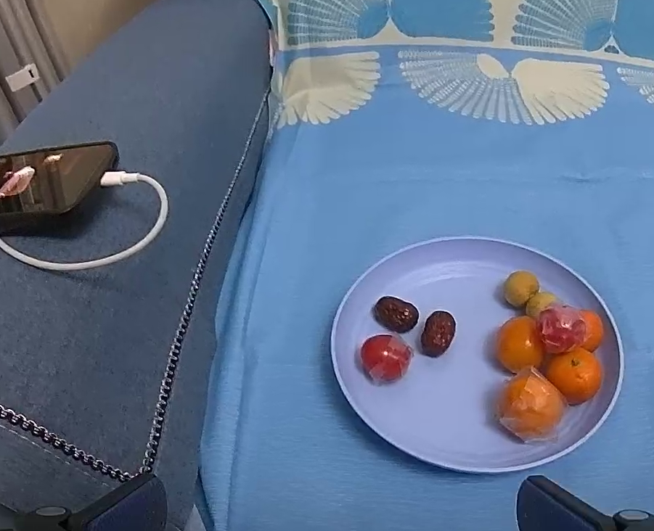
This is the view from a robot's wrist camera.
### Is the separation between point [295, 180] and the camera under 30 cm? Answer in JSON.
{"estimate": false}

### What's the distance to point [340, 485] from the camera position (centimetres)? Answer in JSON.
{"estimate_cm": 30.8}

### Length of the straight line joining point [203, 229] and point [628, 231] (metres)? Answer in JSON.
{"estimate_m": 0.373}

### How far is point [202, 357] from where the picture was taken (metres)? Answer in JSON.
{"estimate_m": 0.372}

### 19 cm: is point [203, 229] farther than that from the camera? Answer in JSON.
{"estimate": true}

